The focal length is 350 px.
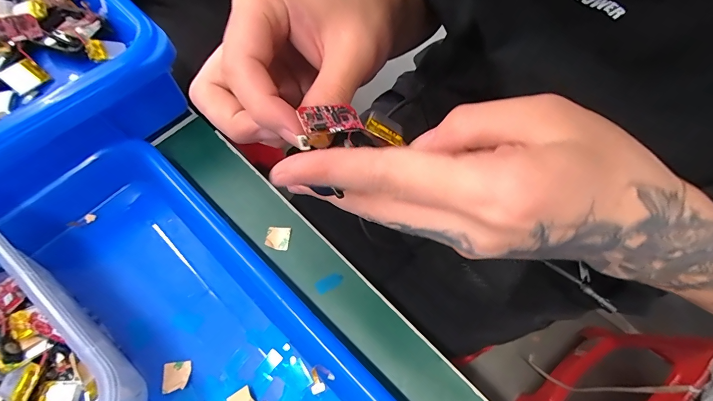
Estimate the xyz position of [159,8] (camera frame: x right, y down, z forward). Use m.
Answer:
(-0.327, -0.320, 0.610)

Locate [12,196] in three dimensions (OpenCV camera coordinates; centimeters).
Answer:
(-20.5, -0.2, 21.9)

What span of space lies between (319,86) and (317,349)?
0.467ft

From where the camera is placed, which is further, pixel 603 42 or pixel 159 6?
pixel 159 6

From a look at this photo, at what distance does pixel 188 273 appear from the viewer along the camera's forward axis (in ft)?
0.730

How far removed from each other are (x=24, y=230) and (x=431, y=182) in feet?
0.849

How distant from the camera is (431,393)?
0.623 ft

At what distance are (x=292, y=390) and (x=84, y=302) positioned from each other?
0.473 ft

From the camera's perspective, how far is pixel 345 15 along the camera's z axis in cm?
17.9

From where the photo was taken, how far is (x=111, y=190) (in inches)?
9.76

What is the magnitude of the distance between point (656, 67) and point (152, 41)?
31.0 centimetres

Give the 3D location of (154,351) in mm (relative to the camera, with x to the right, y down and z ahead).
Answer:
(-115, 87, 204)

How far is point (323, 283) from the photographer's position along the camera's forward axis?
0.219 meters

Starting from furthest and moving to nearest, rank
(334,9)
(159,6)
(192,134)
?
(159,6)
(192,134)
(334,9)

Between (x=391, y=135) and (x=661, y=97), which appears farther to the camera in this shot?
(x=661, y=97)

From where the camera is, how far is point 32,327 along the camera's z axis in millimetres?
194

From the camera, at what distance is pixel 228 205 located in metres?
0.254

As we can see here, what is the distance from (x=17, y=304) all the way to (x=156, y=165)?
4.21 inches

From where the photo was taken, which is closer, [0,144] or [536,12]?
[0,144]

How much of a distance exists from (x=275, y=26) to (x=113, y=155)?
0.152 metres

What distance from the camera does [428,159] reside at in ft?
0.399

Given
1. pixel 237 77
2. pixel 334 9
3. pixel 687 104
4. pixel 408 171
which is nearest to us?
pixel 408 171

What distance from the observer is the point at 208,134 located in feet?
0.901
